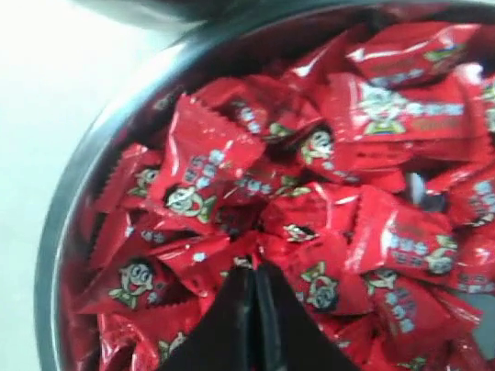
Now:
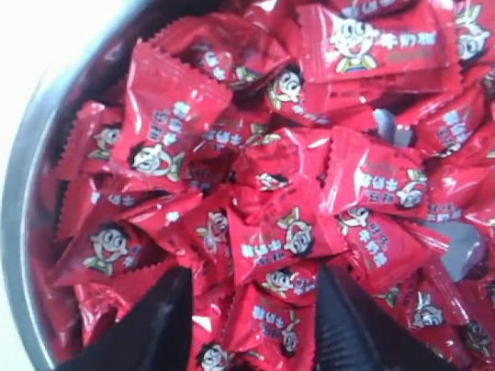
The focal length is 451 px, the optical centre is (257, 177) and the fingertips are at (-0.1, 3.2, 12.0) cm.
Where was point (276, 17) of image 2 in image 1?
[310, 82]
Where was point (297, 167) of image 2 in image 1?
[324, 221]
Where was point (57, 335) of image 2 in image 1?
[75, 364]
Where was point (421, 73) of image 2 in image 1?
[448, 141]
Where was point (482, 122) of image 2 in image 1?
out of view
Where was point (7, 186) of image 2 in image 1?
[50, 213]
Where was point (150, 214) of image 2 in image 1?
[178, 253]
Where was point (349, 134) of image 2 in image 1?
[377, 194]
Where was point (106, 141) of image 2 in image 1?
[146, 180]
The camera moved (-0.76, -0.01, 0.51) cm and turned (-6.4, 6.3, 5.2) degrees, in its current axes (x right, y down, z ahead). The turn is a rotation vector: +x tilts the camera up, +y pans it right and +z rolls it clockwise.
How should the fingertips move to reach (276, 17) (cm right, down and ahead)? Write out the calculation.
Match in image 1: (310, 82)
Lens distortion: small
Without the rotation = (310, 82) rotated by (6.4, -6.3, -5.2) degrees = (250, 26)
Parallax in x = 250 - 276 = -26 px
Pixels from centre = 250 - 257 = -7 px
Depth = (focal length * move right - pixels from centre * move ahead) / parallax = (451 * (-0.76) - (-7) * 0.51) / (-26) = (-342.76 - (-3.57)) / (-26) = -339.19 / (-26) = 13.0 cm
Right of the camera = (x - centre x) * depth / focal length = (276 - 257) * 13.0 / 451 = 0.5 cm
Down from the camera = (y - centre y) * depth / focal length = (17 - 177) * 13.0 / 451 = -4.6 cm
From the fingertips = (right, down, depth) - fingertips = (0.5, -4.6, 13.0) - (-0.1, 3.2, 12.0) = (0.6, -7.8, 1.0) cm
Is that point where the fingertips would close? no
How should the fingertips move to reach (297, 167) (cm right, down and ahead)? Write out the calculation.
Match in image 1: (324, 221)
Lens distortion: small
Without the rotation = (324, 221) rotated by (6.4, -6.3, -5.2) degrees = (275, 166)
Parallax in x = 275 - 297 = -22 px
Pixels from centre = 275 - 257 = 18 px
Depth = (focal length * move right - pixels from centre * move ahead) / parallax = (451 * (-0.76) - 18 * 0.51) / (-22) = (-342.76 - 9.18) / (-22) = -351.94 / (-22) = 16.0 cm
Right of the camera = (x - centre x) * depth / focal length = (297 - 257) * 16.0 / 451 = 1.4 cm
Down from the camera = (y - centre y) * depth / focal length = (167 - 177) * 16.0 / 451 = -0.4 cm
From the fingertips = (right, down, depth) - fingertips = (1.4, -0.4, 16.0) - (-0.1, 3.2, 12.0) = (1.5, -3.6, 4.0) cm
Is that point where the fingertips would close? no
